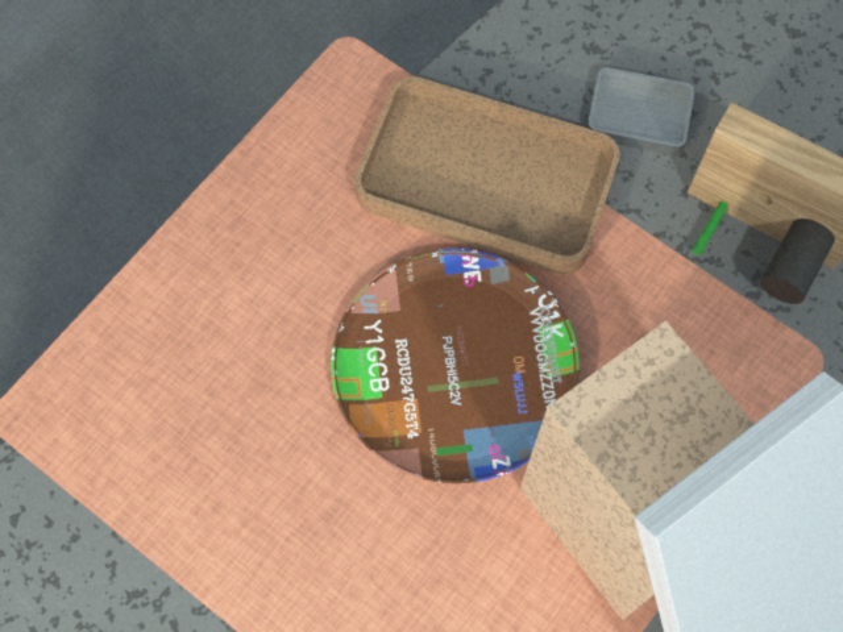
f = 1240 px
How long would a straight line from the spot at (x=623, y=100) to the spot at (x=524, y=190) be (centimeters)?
10 cm.
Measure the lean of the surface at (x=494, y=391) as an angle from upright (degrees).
90 degrees.
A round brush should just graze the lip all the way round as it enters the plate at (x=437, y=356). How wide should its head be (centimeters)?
15 cm.
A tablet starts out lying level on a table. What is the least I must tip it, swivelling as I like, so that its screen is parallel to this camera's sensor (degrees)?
21 degrees.
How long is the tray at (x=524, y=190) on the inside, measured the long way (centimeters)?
15 cm.
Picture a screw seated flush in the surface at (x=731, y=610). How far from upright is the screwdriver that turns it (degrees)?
64 degrees.
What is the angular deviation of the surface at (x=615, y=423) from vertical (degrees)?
90 degrees.
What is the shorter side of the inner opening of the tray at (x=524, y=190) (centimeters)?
9 cm.
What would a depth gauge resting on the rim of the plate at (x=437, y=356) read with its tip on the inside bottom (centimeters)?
1 cm.
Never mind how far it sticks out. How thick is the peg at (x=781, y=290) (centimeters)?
3 cm.
